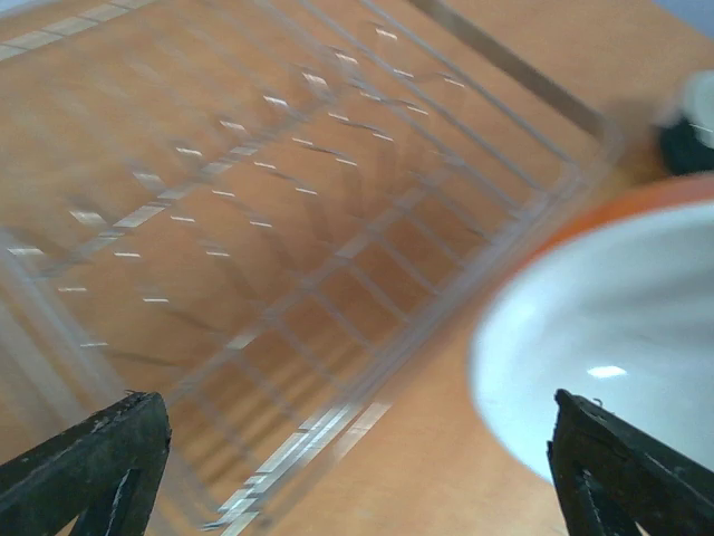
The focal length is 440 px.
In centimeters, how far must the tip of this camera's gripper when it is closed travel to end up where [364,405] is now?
18.6

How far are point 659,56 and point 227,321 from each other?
54.8 centimetres

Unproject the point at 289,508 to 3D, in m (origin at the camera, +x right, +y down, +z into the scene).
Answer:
(-0.036, 0.136, 0.242)

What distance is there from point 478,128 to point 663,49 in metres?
0.289

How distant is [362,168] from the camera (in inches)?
14.05

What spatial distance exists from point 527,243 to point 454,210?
0.063m

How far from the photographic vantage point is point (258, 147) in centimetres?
35.1

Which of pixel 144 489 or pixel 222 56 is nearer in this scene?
pixel 144 489

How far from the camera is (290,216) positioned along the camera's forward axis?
12.88 inches

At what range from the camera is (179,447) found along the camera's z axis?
24.8cm

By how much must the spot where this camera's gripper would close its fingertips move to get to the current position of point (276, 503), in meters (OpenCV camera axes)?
(-0.044, 0.100, 0.148)

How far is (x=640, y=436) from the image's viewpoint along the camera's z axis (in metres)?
0.071

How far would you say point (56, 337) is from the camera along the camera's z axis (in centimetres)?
26.5

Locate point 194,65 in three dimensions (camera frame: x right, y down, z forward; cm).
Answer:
(-14.0, -17.5, 38.2)

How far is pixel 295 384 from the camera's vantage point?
0.273 metres

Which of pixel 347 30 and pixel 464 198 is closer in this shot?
pixel 464 198

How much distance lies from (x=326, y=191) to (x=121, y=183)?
0.151 meters

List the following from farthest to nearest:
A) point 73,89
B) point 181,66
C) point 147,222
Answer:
1. point 181,66
2. point 73,89
3. point 147,222

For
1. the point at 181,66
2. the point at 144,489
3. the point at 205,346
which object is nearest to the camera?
the point at 144,489

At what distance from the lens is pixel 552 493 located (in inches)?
10.46

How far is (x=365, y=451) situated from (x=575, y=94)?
0.400 metres

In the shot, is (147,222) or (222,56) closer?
(147,222)

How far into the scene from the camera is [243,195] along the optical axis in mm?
329

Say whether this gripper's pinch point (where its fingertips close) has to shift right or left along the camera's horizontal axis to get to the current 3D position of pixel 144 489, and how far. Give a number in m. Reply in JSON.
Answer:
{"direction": "left", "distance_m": 0.042}

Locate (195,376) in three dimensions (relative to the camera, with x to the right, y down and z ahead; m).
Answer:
(-0.097, 0.069, 0.267)

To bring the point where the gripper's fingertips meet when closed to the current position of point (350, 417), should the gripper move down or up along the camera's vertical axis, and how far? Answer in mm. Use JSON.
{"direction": "down", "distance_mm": 60}

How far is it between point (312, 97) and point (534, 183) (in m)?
0.208
